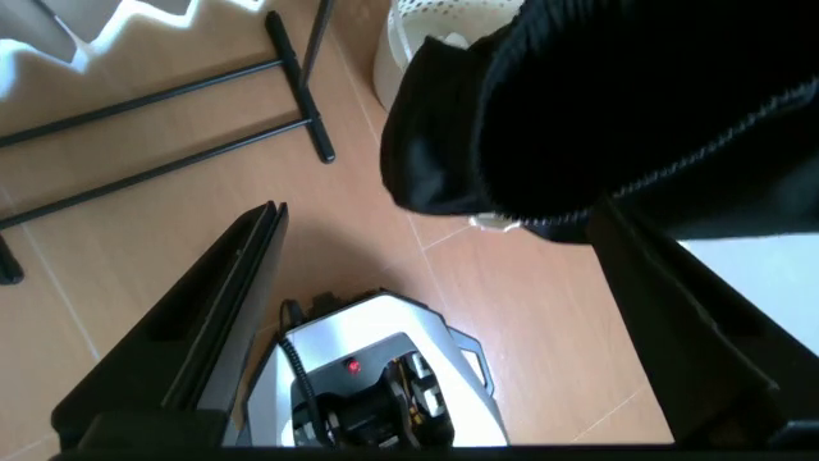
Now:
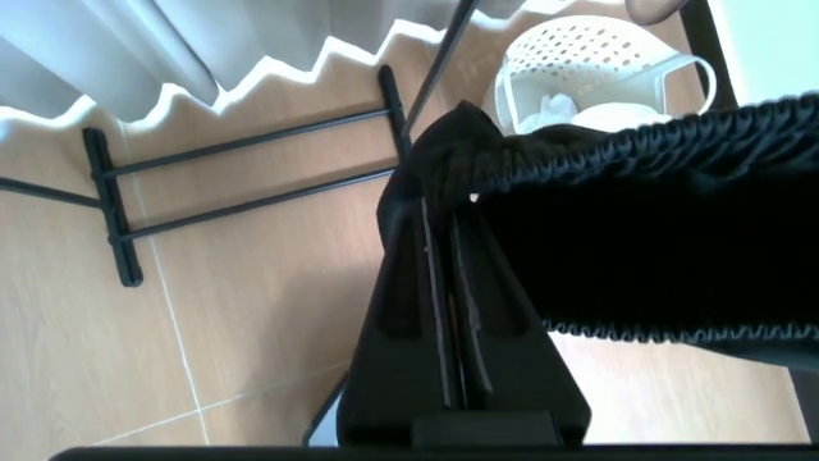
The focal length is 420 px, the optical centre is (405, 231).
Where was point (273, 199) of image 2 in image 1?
[167, 167]
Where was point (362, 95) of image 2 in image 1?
[251, 45]
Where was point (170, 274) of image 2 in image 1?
[58, 263]
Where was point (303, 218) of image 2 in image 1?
[205, 184]
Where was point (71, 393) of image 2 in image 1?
out of view
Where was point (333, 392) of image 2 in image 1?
[265, 355]
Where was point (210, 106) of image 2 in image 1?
[68, 63]
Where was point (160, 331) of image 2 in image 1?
[58, 326]
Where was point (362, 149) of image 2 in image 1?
[260, 104]
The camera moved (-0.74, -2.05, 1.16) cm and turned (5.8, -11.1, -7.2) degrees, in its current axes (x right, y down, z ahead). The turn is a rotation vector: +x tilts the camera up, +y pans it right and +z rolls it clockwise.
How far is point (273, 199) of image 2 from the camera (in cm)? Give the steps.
Match in image 1: (167, 167)
Lens distortion: small
Without the rotation = (167, 167) rotated by (-5.8, 11.1, 7.2) degrees = (273, 192)
Shift in y = 192 - 199 = -7 px, too small to triangulate
Depth by eye ≈ 106.2 cm
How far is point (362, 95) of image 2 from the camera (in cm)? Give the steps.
Match in image 1: (251, 45)
Lens distortion: small
Without the rotation = (251, 45) rotated by (-5.8, 11.1, 7.2) degrees = (362, 89)
Shift in y = 89 - 95 = -6 px, too small to triangulate
Depth by eye ≈ 112.6 cm
